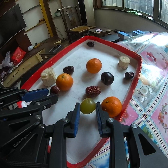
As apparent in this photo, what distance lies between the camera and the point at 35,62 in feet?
4.533

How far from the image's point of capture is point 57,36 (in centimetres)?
150.2

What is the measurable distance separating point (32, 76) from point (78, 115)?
154mm

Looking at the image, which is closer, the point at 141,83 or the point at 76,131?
the point at 76,131

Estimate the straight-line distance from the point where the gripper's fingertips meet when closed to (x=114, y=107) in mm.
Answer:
43

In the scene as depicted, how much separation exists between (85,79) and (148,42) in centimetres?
30.0

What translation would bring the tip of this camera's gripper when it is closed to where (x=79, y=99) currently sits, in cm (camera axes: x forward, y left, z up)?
(2.5, 1.6, 0.8)

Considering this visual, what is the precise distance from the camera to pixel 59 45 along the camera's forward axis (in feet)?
2.968

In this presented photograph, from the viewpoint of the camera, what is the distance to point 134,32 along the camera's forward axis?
269 millimetres

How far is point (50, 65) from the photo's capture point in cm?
20.0

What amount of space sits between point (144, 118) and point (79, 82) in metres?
0.163

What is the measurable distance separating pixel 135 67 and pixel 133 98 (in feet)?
0.301

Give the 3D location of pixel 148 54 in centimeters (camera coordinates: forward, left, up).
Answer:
(20.0, -22.8, 10.6)

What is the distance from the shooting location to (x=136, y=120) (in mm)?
120

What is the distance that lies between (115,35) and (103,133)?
0.396m

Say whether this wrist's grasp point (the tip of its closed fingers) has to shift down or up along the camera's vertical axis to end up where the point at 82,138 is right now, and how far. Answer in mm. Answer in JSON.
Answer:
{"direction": "down", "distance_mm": 54}

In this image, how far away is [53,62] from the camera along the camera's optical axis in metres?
0.204

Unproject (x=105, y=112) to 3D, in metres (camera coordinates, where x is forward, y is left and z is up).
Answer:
(0.094, -0.027, -0.036)

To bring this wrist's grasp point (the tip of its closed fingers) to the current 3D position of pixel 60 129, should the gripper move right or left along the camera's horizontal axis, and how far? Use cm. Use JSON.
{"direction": "left", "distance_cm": 2.8}

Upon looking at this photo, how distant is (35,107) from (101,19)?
1.898m

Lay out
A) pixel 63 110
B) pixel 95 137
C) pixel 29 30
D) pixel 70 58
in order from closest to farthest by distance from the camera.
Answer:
pixel 95 137
pixel 63 110
pixel 70 58
pixel 29 30

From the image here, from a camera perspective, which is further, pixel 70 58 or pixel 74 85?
pixel 70 58

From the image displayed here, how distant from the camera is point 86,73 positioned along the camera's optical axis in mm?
190

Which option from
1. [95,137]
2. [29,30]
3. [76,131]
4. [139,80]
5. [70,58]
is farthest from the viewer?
[29,30]

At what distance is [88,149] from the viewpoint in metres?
0.100

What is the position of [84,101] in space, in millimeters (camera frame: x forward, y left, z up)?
(117, 0, -26)
